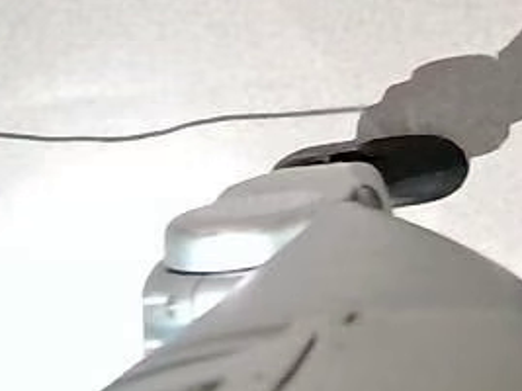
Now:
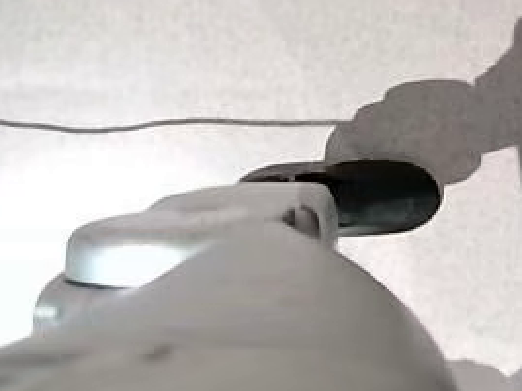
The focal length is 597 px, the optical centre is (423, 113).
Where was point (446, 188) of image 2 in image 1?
[474, 156]
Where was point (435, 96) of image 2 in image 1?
[457, 71]
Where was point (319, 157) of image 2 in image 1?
[350, 137]
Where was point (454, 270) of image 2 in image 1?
[489, 232]
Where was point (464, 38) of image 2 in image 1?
[475, 9]
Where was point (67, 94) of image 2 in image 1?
[102, 104]
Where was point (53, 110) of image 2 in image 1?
[91, 120]
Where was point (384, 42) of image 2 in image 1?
[397, 21]
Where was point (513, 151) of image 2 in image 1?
out of view
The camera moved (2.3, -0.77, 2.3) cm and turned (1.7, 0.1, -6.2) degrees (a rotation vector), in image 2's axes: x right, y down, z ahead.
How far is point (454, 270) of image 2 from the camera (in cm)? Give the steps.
Match in image 1: (489, 232)
Lens distortion: small
With the camera's turn undone = (489, 232) rotated by (-1.7, -0.1, 6.2) degrees = (474, 257)
Parallax in x = 474 − 454 = 20 px
Pixels from centre = 474 − 423 = 51 px
Depth = (focal length × move right − pixels from centre × move ahead) ÷ parallax = (597 × 2.3 − 51 × 2.3) ÷ 20 = (1373.1 − 117.3) ÷ 20 = 1255.8 ÷ 20 = 62.8 cm
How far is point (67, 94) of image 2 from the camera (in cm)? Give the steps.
Match in image 1: (102, 104)
Lens distortion: too large to triangulate
Depth ≈ 60.7 cm
